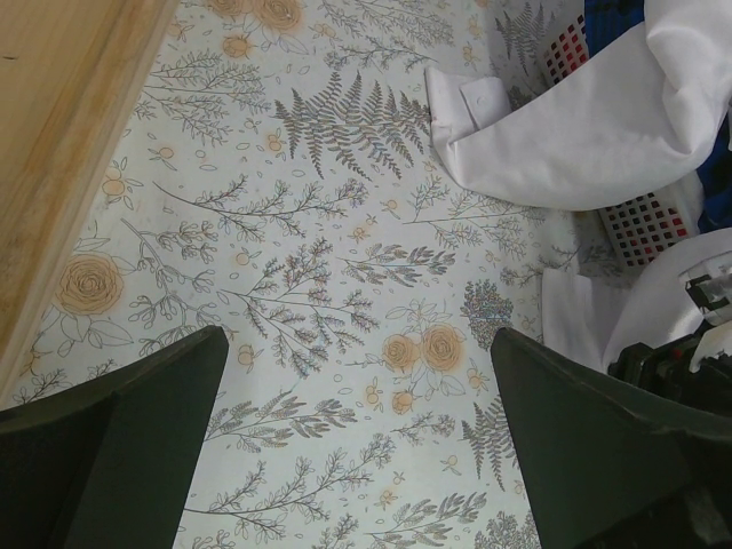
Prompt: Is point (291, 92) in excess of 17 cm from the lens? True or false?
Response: true

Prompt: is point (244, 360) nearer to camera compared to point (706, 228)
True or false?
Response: true

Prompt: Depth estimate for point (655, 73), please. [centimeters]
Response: 32.7 cm

